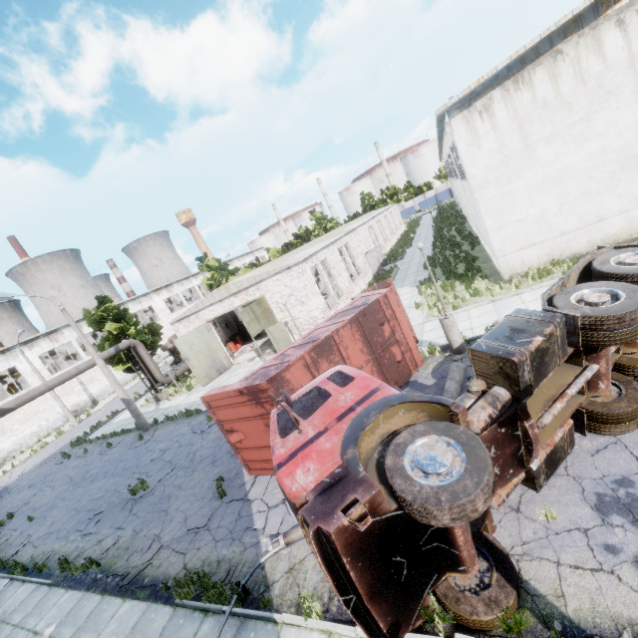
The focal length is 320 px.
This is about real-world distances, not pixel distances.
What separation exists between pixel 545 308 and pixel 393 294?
549 centimetres

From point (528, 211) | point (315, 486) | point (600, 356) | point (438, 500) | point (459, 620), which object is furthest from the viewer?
point (528, 211)

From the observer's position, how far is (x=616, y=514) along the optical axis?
16.1ft

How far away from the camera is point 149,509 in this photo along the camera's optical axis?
1127 centimetres

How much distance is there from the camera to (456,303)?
612 inches

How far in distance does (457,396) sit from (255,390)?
5.47 meters

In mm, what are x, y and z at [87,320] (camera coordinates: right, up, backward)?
(-17892, -115, -24625)

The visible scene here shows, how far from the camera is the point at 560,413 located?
241 inches

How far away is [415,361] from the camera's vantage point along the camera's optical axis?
11.4 meters

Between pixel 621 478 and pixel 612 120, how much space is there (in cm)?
1312

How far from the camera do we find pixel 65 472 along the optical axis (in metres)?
19.8

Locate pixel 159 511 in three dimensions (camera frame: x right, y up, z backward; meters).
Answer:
(-5.45, -6.57, -10.86)

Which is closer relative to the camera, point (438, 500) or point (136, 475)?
point (438, 500)

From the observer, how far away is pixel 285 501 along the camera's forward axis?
8.49 metres

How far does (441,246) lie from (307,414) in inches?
1020

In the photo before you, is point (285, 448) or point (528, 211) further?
point (528, 211)

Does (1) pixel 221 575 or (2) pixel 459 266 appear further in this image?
(2) pixel 459 266

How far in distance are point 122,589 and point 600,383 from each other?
1222 cm

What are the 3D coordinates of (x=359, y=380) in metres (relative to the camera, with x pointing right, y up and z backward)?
(0.74, -1.12, -5.82)

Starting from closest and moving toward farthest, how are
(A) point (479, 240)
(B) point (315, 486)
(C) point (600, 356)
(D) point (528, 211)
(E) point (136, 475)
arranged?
1. (B) point (315, 486)
2. (C) point (600, 356)
3. (D) point (528, 211)
4. (E) point (136, 475)
5. (A) point (479, 240)

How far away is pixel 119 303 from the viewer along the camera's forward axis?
143 feet

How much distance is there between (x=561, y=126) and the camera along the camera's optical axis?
40.0ft

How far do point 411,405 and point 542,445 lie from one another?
9.44 feet
